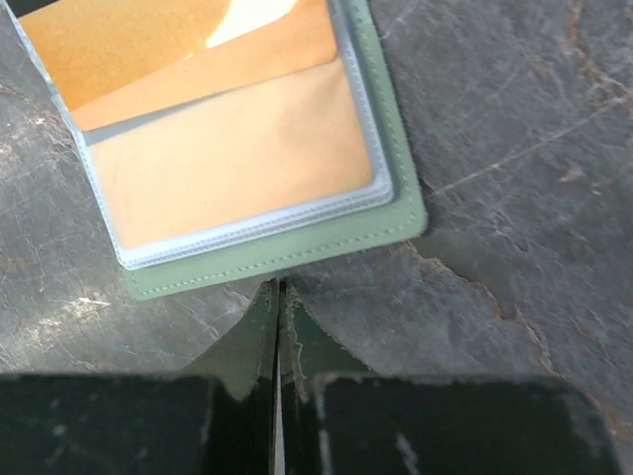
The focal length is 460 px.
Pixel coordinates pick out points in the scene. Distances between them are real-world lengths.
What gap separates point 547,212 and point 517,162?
0.053 ft

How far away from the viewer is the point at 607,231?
0.420 ft

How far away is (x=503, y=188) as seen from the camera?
0.13 meters

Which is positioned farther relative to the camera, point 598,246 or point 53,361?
point 53,361

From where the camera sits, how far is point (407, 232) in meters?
0.14

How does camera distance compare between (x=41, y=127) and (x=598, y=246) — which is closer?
(x=598, y=246)

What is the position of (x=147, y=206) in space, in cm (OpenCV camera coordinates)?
(-5.4, -1.0, 14.3)

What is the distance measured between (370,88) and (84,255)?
0.12m

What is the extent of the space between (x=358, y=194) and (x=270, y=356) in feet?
0.19

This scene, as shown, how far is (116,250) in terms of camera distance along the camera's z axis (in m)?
0.15

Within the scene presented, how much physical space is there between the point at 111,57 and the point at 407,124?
86mm

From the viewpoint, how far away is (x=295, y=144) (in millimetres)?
128

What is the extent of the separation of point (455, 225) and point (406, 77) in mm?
44

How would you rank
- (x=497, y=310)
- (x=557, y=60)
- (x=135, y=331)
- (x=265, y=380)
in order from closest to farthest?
(x=265, y=380) → (x=557, y=60) → (x=497, y=310) → (x=135, y=331)

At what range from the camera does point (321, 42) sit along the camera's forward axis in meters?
0.12

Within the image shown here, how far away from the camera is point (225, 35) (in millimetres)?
120

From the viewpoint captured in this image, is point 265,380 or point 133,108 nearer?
point 265,380

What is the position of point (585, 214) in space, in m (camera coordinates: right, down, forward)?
(0.071, -0.006, 0.128)

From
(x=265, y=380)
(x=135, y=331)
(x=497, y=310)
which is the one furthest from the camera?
(x=135, y=331)

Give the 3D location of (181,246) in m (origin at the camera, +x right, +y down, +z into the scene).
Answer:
(-0.043, 0.003, 0.144)

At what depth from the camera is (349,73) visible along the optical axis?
120mm

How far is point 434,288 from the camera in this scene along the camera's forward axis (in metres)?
0.14

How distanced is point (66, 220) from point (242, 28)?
0.324 ft
